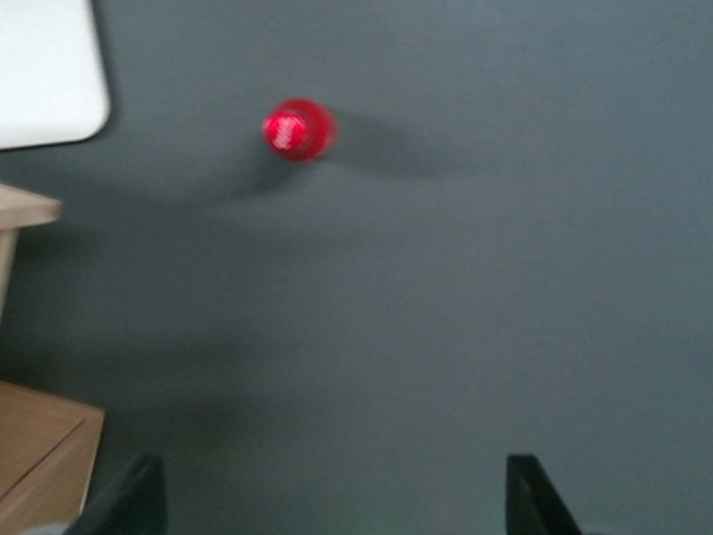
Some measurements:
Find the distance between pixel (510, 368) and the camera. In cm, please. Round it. ~64 centimeters
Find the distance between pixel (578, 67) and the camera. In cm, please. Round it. ~57 centimeters
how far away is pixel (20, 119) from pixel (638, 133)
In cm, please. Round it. ~62 centimeters
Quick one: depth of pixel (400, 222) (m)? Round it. ~0.60 meters
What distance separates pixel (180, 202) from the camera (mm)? ~595 millimeters
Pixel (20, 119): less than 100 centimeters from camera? Yes
